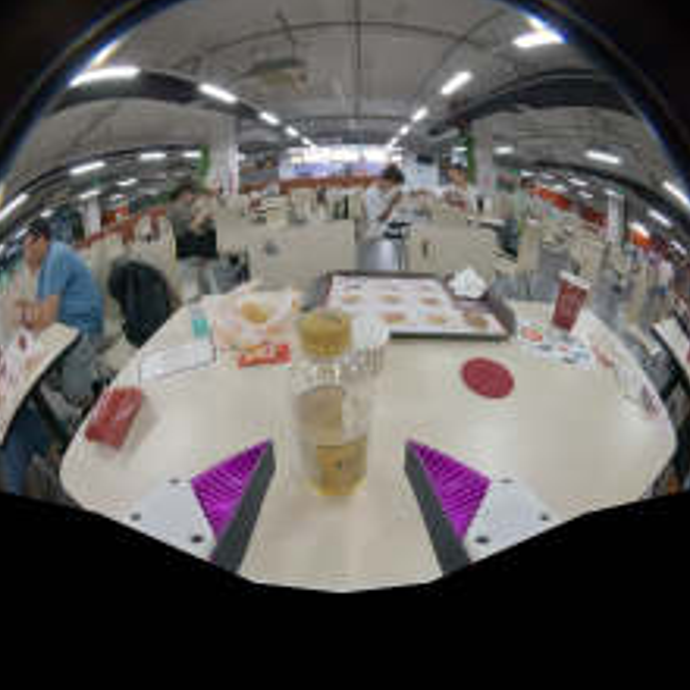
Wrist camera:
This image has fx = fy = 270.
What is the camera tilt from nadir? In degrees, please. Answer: 55
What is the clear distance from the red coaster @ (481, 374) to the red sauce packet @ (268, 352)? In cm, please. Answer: 26.7
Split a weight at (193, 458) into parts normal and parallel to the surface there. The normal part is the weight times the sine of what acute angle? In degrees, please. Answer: 90
